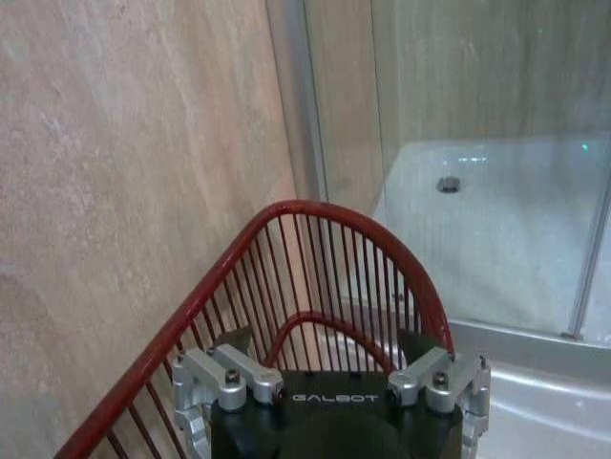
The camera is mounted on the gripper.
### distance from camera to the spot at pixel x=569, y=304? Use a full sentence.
The estimated depth of the spot at pixel x=569, y=304 from the camera is 35 centimeters.

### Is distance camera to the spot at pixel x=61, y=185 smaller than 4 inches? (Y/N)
N

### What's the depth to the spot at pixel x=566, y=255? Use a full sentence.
The spot at pixel x=566, y=255 is at a depth of 33 centimeters.

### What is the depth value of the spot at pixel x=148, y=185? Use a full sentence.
The spot at pixel x=148, y=185 is at a depth of 23 centimeters.

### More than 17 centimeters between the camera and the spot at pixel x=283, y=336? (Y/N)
Y

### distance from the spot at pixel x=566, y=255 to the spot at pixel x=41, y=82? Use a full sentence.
The distance of the spot at pixel x=566, y=255 from the spot at pixel x=41, y=82 is about 47 centimeters.

